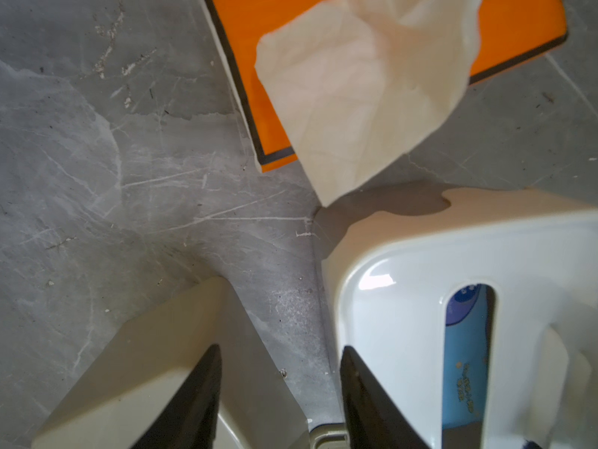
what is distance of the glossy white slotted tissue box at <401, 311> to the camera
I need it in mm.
128 millimetres
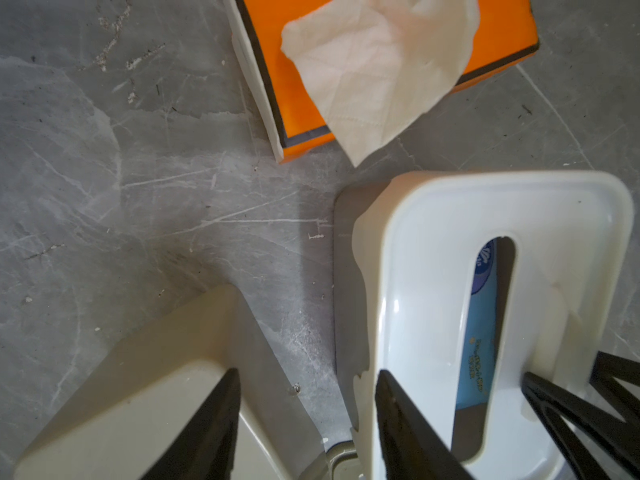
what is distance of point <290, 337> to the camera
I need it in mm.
232 millimetres
